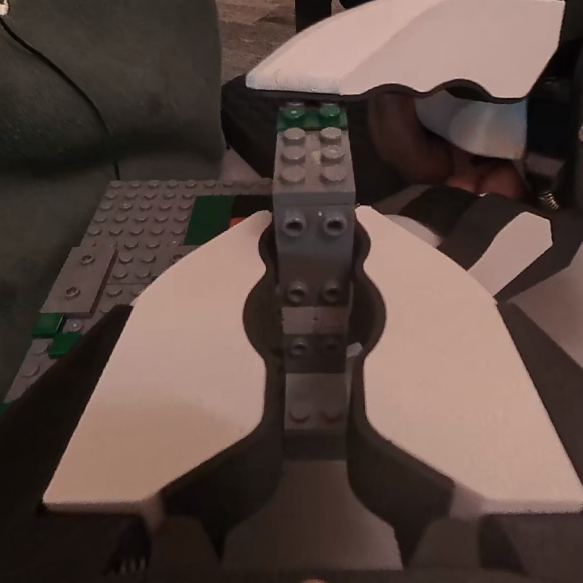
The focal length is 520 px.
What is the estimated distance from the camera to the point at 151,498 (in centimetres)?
6.7

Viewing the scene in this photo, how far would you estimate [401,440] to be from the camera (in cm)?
7.2

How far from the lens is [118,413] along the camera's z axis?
0.253 ft

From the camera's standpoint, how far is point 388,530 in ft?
0.647

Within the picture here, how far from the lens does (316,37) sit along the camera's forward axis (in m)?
0.119

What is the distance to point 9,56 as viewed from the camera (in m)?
0.204

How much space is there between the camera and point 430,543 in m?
0.060

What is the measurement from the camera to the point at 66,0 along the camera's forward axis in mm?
220
